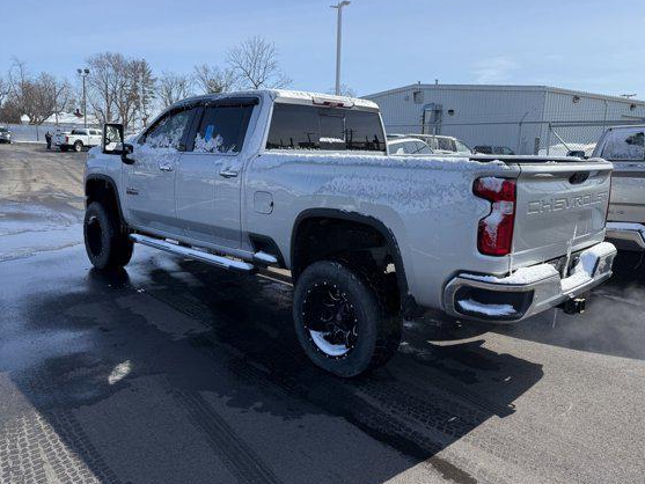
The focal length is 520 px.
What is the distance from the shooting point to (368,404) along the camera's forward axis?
3.44 meters

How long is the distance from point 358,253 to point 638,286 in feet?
14.2

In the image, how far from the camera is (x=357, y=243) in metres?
3.95

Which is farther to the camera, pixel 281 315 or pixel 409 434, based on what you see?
pixel 281 315

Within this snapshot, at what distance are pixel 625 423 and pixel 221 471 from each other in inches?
97.0

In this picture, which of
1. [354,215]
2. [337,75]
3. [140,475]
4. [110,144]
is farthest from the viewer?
[337,75]

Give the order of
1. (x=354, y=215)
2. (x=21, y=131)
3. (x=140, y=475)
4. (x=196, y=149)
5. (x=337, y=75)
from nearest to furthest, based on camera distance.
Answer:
(x=140, y=475)
(x=354, y=215)
(x=196, y=149)
(x=337, y=75)
(x=21, y=131)

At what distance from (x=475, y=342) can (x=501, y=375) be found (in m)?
0.67

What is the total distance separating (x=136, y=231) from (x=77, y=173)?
17.4 metres

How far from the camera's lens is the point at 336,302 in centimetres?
388

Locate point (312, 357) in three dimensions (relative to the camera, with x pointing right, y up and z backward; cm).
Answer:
(-8, -86, -394)

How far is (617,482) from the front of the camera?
2.68 metres

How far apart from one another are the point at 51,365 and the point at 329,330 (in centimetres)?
208

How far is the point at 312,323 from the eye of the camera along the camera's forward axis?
3994mm

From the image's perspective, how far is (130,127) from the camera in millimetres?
71307

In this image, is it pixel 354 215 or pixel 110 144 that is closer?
pixel 354 215

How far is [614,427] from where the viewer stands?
3199 mm

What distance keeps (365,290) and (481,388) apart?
1102 millimetres

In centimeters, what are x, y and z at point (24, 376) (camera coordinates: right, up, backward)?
(-211, -96, -378)

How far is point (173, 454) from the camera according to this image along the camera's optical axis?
2.87 metres

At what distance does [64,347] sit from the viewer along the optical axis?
4287mm

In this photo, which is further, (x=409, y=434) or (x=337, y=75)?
(x=337, y=75)

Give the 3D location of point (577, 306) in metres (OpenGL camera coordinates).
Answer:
(1.74, -0.44, -3.56)
